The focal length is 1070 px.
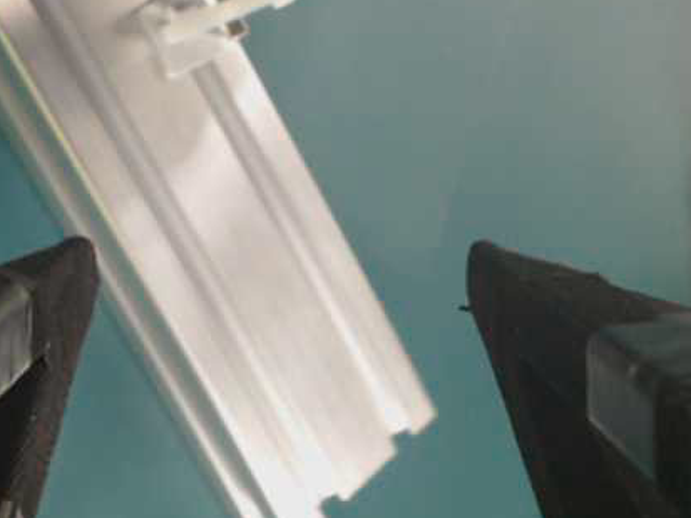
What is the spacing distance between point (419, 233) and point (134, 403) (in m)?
0.114

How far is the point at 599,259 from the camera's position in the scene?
405mm

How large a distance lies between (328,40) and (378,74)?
0.071 feet

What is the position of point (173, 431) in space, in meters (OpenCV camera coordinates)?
(-0.047, 0.048, 0.294)

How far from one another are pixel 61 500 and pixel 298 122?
0.131 m

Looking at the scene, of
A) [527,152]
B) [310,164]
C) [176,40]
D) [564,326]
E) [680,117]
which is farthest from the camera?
[680,117]

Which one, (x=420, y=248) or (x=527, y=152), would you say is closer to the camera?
(x=420, y=248)

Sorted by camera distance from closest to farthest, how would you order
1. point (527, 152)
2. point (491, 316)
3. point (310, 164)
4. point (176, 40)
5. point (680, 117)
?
point (491, 316)
point (176, 40)
point (310, 164)
point (527, 152)
point (680, 117)

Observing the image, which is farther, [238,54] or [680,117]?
[680,117]

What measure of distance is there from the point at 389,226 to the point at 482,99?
6.5cm

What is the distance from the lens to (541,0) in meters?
0.399

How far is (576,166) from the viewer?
40.2cm

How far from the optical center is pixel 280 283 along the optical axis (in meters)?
0.285

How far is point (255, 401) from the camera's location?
10.92 inches

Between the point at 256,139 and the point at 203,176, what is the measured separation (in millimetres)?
20

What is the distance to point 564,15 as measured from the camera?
406 mm

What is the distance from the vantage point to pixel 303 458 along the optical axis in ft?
0.936

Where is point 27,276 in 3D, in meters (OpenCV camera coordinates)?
(-0.040, 0.002, 0.132)

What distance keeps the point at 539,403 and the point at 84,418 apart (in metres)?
0.169

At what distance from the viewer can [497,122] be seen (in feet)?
1.244

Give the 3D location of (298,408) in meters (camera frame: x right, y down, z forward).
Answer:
(-0.012, 0.040, 0.285)

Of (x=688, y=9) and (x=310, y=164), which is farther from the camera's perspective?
(x=688, y=9)

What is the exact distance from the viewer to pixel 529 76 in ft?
1.284
